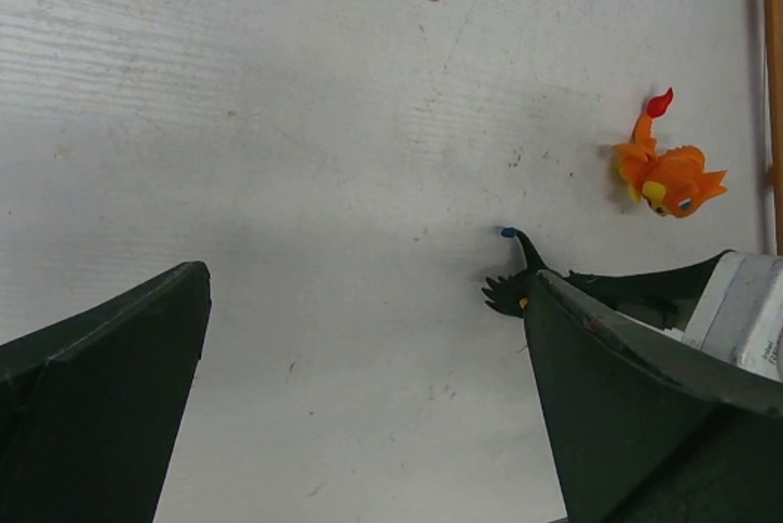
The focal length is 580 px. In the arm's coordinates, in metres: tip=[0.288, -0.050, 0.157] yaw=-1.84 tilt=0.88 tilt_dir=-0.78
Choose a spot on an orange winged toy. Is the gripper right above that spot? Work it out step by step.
Orange winged toy: at (672, 181)
Spot straight below the gripper: (221, 209)
Error right in the image: about 0.270 m
Error up in the image: about 0.007 m
Image right, in the arm's axes = (cos(yaw), sin(yaw)) = (cos(-1.84), sin(-1.84)) = (-0.266, -0.964)
Image up, in the arm's axes = (-sin(yaw), cos(yaw)) = (0.964, -0.266)
Move = error right * image right + error up * image up = 0.270 * (-0.266, -0.964) + 0.007 * (0.964, -0.266) = (-0.065, -0.262) m
Goal = tip + move = (0.288, -0.050) + (-0.065, -0.262) = (0.223, -0.312) m
Distance to move = sqrt((-0.065)^2 + (-0.262)^2) = 0.270 m
Lined up (within 0.02 m)? 0.270 >= 0.02, so no
